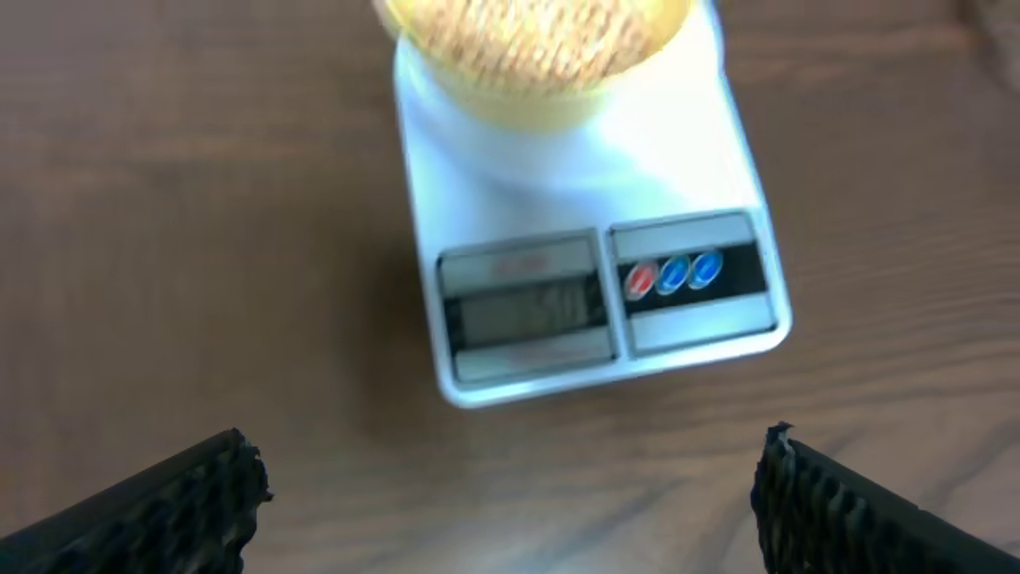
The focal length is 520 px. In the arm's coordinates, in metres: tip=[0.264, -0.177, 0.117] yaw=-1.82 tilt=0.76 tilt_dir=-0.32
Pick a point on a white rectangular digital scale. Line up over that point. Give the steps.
White rectangular digital scale: at (478, 193)
Spot straight below the gripper: (490, 458)
Offset right in the picture ≈ -0.008 m
Offset up in the picture ≈ 0.107 m
Picture right, in the arm's axes = (cos(yaw), sin(yaw)) = (cos(-1.82), sin(-1.82)) = (-0.247, -0.969)
Picture up, in the arm's axes = (-sin(yaw), cos(yaw)) = (0.969, -0.247)
Move = offset right · picture right + offset up · picture up = -0.008 · (-0.247, -0.969) + 0.107 · (0.969, -0.247) = (0.106, -0.019) m
Target = tip + move = (0.264, -0.177) + (0.106, -0.019) = (0.370, -0.196) m
Distance to move = √(0.106² + (-0.019)²) = 0.108 m
Already lined up (within 0.02 m)? 0.108 ≥ 0.02, so no
